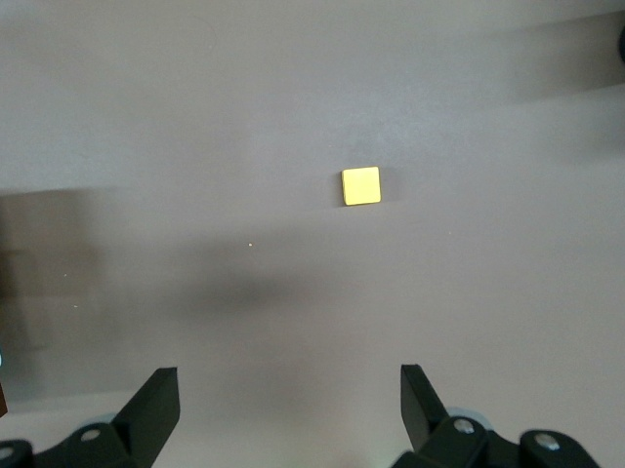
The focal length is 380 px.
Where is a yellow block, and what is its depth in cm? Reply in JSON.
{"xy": [361, 182], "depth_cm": 52.8}
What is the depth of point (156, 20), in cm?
54.4
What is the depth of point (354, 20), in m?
0.535
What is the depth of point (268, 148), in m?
0.569
